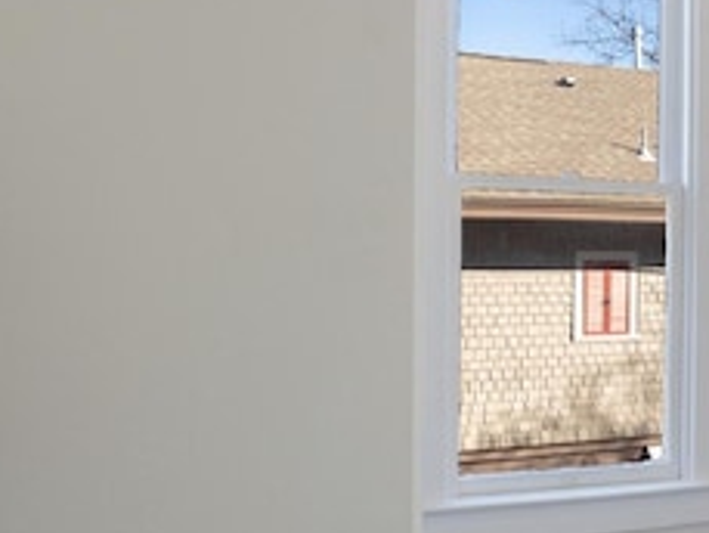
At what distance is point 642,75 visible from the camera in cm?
321

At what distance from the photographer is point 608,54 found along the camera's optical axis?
3.19 meters

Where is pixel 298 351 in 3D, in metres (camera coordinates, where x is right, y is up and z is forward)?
(-0.05, -0.09, 1.09)

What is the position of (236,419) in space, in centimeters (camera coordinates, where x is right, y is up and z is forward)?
(-11, -16, 108)

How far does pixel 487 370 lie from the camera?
10.2ft

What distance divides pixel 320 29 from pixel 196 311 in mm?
316

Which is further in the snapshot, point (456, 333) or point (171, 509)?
point (456, 333)

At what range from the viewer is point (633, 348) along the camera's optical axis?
321cm

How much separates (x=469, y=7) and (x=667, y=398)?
1406 millimetres

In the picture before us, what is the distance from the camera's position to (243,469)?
42.6 inches

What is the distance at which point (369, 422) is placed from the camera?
3.62 ft

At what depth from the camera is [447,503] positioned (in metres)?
2.97

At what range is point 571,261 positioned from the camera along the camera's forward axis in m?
3.17

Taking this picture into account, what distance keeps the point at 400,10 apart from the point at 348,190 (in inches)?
8.0

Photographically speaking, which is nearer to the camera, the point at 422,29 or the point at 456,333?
the point at 422,29

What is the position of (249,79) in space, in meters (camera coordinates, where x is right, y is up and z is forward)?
(-0.10, 0.19, 1.08)

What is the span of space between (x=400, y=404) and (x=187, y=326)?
0.77 feet

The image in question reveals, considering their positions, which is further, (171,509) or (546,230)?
(546,230)

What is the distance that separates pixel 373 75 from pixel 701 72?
238 cm

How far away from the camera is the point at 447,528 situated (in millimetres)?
2950

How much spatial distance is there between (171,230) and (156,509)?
0.91 ft
